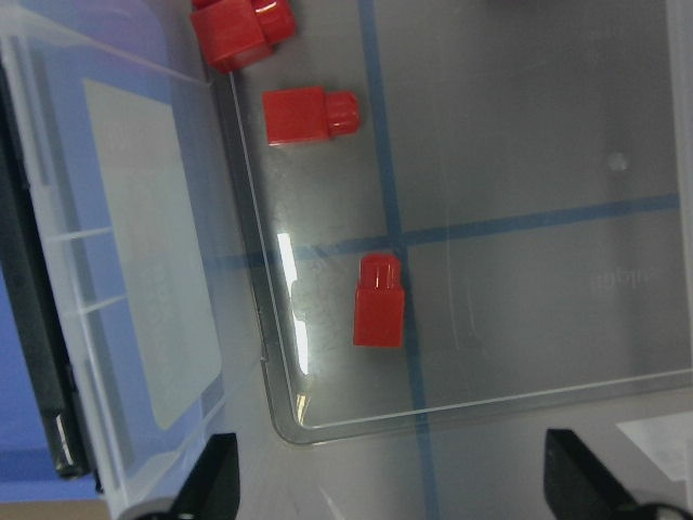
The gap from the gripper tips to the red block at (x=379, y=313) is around 159 millimeters.
